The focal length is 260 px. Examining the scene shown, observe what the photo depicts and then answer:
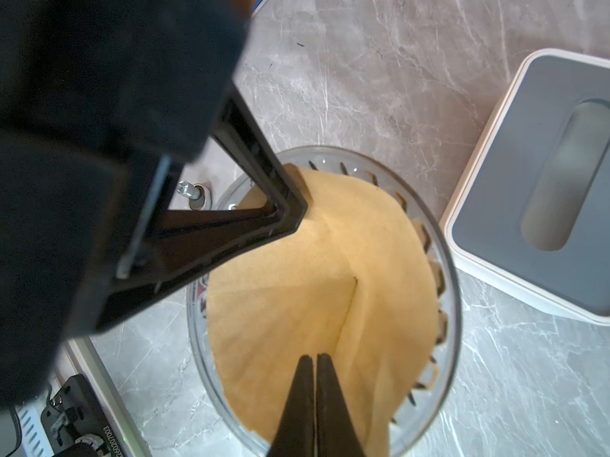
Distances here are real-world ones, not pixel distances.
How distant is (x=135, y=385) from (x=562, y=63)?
20.87 inches

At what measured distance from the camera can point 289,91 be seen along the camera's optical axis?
0.335 metres

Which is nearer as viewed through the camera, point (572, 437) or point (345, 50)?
point (572, 437)

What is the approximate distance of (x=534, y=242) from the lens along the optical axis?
18.0cm

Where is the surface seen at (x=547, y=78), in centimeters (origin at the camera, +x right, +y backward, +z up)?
(19.6, -19.3, 11.3)

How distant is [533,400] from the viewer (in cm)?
21.1

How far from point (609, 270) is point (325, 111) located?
0.287 meters

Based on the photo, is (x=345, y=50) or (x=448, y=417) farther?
(x=345, y=50)

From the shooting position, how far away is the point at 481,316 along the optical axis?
23.1 cm

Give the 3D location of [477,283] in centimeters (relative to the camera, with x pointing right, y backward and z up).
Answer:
(16.4, -23.6, -4.8)

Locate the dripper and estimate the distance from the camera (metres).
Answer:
(451,285), 0.085 metres

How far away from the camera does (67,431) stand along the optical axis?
1.086 feet

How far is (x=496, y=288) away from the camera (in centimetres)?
23.0

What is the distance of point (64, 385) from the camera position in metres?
0.351

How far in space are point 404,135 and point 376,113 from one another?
42mm

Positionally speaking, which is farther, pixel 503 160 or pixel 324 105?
pixel 324 105

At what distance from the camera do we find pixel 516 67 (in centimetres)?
25.6

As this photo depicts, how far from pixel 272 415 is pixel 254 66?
384 mm
